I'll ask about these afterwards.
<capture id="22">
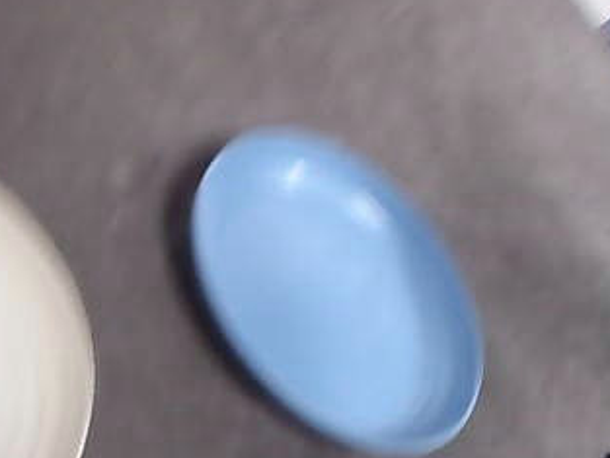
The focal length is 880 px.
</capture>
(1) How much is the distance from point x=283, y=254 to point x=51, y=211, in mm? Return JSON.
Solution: {"value_mm": 137}
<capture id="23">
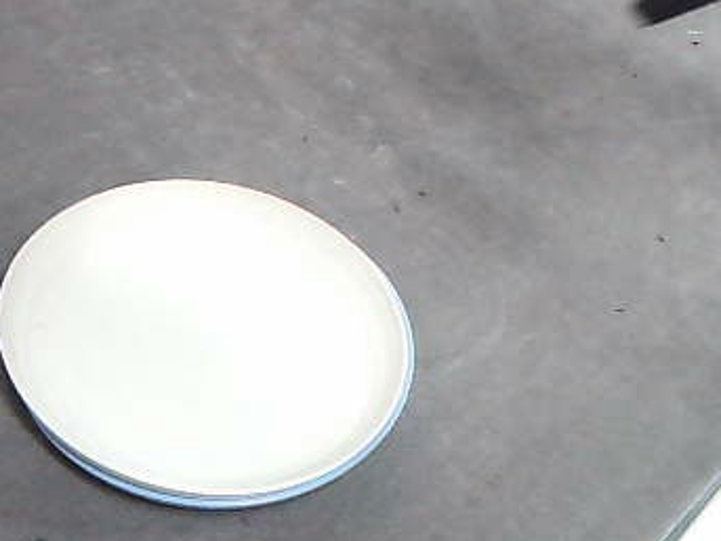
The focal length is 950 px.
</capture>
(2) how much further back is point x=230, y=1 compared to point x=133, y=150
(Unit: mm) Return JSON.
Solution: {"value_mm": 125}
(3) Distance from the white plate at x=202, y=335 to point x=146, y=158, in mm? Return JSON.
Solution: {"value_mm": 151}
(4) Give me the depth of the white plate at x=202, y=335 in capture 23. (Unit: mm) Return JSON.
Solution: {"value_mm": 514}
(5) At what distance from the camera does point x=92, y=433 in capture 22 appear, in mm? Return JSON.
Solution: {"value_mm": 362}
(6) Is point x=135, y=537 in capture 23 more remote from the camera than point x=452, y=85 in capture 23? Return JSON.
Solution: {"value": false}
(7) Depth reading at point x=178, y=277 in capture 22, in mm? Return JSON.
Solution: {"value_mm": 439}
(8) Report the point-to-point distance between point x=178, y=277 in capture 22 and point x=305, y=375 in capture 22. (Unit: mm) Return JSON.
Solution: {"value_mm": 82}
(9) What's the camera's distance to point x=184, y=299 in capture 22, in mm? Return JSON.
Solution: {"value_mm": 434}
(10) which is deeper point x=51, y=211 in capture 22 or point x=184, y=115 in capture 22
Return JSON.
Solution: {"value": "point x=184, y=115 in capture 22"}
